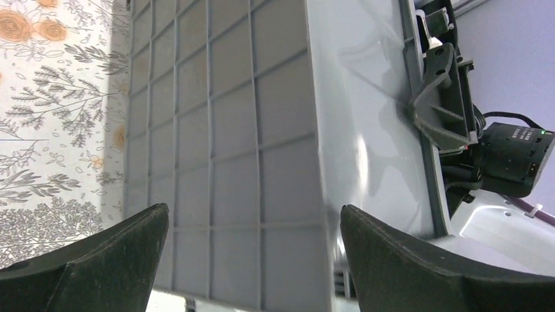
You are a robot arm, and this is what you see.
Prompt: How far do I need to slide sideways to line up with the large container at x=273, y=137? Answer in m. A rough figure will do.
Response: right: 0.01

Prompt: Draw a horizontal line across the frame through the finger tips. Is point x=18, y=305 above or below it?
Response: Below.

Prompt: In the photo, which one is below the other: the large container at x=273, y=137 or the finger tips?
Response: The finger tips.

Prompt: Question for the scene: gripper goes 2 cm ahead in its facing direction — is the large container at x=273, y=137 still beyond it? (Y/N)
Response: Y.

